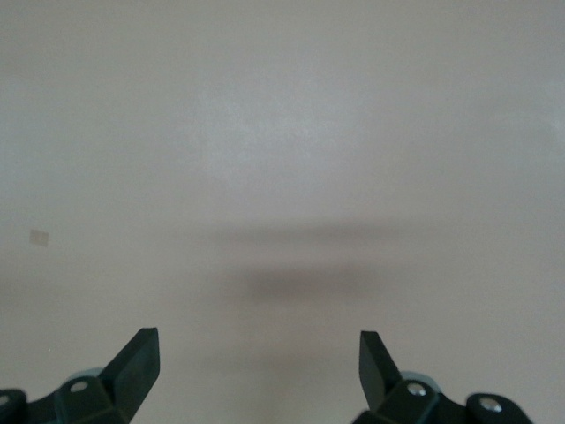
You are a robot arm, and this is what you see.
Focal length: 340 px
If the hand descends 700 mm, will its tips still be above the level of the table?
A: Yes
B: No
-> B
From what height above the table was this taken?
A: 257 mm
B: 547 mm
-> B
